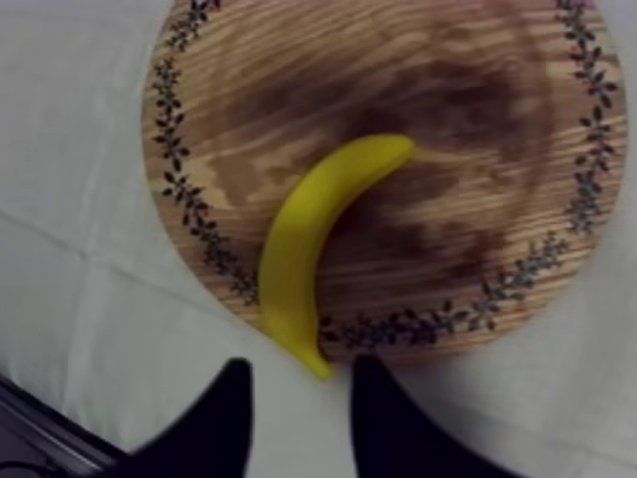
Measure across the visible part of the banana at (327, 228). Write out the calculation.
True span ≈ 12.6 cm
Opposite edges: (284, 347), (360, 139)
Span in the image = √((360 − 284)² + (347 − 139)²) = 221 px
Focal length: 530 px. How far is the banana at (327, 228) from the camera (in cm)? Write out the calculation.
Depth = focal length × true span ÷ span in the image = 530 × 12.6 ÷ 221 = 30.2 cm
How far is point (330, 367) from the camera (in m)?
0.331
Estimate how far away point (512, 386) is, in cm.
30.8
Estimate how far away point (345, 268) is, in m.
0.320
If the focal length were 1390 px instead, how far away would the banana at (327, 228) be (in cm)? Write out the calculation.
Depth = focal length × true span ÷ span in the image = 1390 × 12.6 ÷ 221 = 79.2 cm
